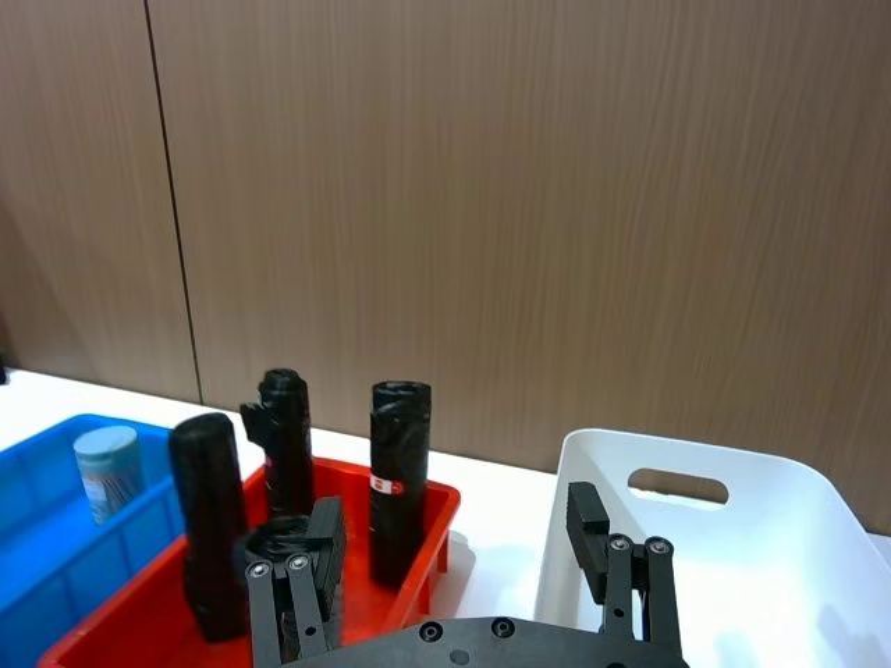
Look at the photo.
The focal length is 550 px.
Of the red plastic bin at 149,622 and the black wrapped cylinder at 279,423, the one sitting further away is the black wrapped cylinder.
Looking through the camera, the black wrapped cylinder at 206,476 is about 34.5 centimetres away.
